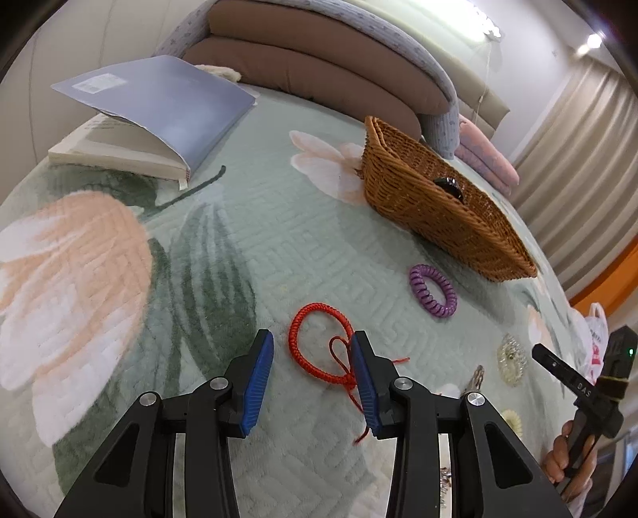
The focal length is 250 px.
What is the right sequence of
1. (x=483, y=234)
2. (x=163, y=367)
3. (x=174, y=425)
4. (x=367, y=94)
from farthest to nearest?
(x=367, y=94)
(x=483, y=234)
(x=163, y=367)
(x=174, y=425)

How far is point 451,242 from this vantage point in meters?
0.238

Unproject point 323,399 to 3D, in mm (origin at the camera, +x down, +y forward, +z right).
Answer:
(65, 115, 5)

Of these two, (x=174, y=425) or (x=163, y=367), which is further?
(x=163, y=367)

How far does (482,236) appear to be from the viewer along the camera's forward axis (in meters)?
0.206

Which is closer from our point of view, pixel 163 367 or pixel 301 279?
pixel 163 367

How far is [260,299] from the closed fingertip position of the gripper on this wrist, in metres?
0.036

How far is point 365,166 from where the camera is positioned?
259mm

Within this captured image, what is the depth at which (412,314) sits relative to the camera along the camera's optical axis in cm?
17.7

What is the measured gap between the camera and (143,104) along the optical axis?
0.446ft

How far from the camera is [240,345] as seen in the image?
116 millimetres

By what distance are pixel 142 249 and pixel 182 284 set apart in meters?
0.036

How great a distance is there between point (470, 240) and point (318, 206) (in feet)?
0.538

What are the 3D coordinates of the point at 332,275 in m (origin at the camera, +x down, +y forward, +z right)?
(0.002, 0.168, 0.012)

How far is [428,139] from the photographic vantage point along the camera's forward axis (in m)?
0.629

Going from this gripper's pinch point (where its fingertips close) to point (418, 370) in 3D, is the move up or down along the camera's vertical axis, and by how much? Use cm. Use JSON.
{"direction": "down", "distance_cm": 3.2}

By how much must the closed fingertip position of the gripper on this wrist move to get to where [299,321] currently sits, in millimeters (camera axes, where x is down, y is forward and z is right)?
(-8, 5, -8)

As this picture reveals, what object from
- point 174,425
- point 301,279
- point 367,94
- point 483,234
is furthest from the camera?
point 367,94

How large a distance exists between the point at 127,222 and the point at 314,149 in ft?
0.780

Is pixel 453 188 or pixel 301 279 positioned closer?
pixel 301 279

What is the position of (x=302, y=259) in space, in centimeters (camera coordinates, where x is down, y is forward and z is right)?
(-0.9, 16.6, -0.8)

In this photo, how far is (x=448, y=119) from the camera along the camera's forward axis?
520 millimetres

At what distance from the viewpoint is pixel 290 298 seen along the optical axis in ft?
0.472

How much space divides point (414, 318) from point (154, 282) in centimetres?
17.8

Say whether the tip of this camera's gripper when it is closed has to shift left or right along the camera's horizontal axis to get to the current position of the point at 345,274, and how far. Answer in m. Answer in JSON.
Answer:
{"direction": "right", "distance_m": 0.022}

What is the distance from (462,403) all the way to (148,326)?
0.456 feet

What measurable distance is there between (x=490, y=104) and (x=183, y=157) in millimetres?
2137
